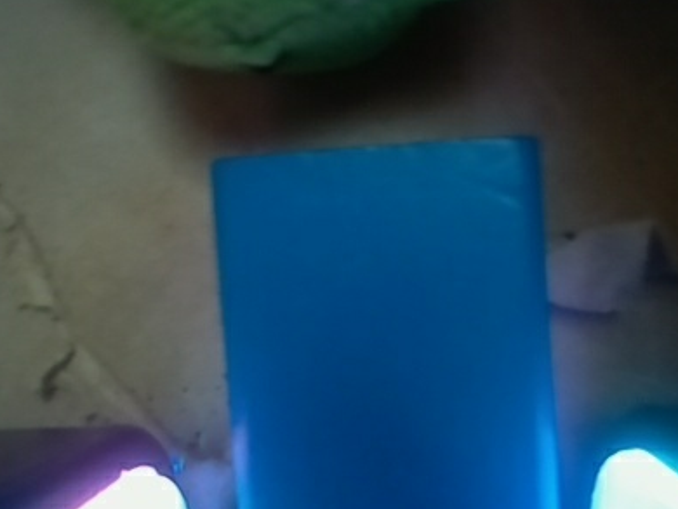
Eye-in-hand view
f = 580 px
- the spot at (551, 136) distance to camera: 7 centimetres.
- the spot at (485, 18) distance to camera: 7 centimetres.
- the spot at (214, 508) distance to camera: 8 centimetres.
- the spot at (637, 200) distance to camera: 7 centimetres.
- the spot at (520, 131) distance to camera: 7 centimetres.
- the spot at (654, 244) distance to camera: 7 centimetres.
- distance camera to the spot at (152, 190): 8 centimetres.
